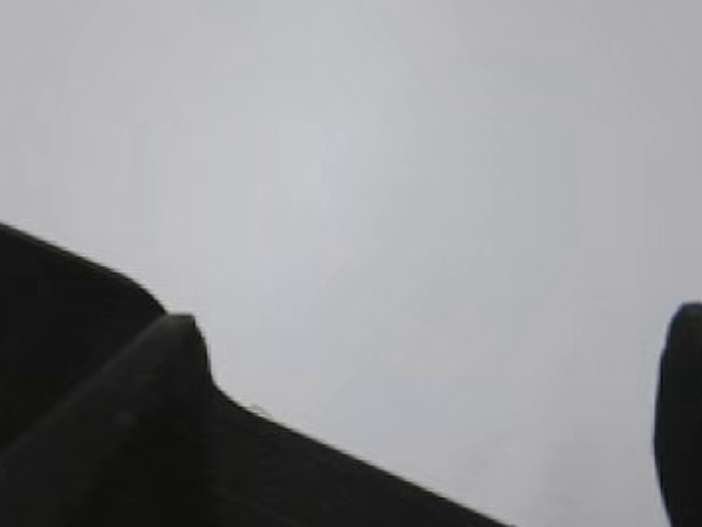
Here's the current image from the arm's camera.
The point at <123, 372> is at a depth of 105 mm.
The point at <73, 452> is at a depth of 90 mm.
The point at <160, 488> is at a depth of 104 mm.
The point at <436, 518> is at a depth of 978 mm.
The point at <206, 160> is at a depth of 349 mm.
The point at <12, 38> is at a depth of 368 mm.
